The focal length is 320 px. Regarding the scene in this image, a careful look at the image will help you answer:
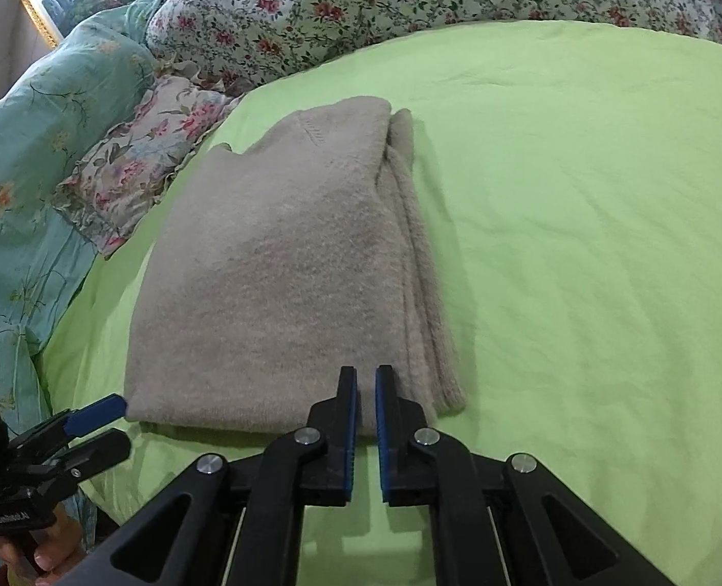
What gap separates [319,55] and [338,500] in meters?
0.608

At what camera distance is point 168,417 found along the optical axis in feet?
0.482

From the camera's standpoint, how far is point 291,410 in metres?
0.121

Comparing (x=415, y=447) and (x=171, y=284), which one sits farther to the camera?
(x=171, y=284)

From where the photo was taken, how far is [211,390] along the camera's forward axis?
13.8cm

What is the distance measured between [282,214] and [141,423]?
19.8cm

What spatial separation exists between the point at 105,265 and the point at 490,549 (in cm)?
66.4

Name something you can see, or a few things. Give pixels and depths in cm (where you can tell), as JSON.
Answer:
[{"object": "teal quilt", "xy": [24, 152]}, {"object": "floral pillow", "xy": [136, 161], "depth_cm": 45.0}]

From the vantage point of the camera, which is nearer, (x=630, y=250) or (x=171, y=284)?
(x=630, y=250)

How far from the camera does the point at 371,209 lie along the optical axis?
139 millimetres

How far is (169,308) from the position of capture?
17.0cm

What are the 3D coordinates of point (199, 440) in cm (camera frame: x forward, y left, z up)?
(16.0, 9.9, -9.0)

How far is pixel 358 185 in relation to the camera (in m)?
0.146

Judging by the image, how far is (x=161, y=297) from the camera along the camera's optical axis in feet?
0.582

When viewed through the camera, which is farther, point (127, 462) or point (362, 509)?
point (127, 462)

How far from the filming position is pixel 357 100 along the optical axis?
232mm

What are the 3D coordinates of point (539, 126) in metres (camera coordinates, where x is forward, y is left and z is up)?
(0.189, -0.137, 0.129)

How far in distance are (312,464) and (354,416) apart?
0.90 inches
